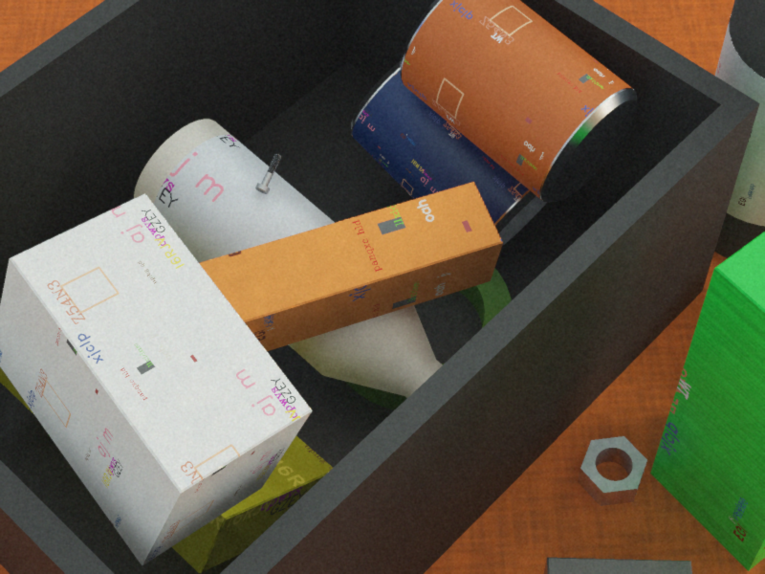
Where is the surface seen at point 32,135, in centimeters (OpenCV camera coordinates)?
(-18.8, -8.1, 75.5)

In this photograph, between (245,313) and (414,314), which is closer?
(245,313)

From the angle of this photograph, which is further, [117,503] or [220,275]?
[220,275]

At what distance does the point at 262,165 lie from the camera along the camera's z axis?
78.5cm

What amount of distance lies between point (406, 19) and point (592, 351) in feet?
0.83

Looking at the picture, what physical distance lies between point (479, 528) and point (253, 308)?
187 mm

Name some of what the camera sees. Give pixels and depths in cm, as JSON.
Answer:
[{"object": "nut", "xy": [616, 454], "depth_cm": 77.8}]

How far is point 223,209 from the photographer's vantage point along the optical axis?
760 mm

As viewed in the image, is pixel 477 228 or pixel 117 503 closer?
pixel 117 503

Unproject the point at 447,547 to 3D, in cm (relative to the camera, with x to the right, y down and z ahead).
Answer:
(3.5, 14.0, 75.5)

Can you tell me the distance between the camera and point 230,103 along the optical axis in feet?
2.88

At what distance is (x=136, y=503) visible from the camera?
58.6 cm

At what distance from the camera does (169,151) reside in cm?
77.4

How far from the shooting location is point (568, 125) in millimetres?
700

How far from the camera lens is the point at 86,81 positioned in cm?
76.2

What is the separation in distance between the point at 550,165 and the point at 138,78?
0.806 feet

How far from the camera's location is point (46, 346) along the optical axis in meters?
0.58

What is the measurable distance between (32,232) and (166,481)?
0.984ft
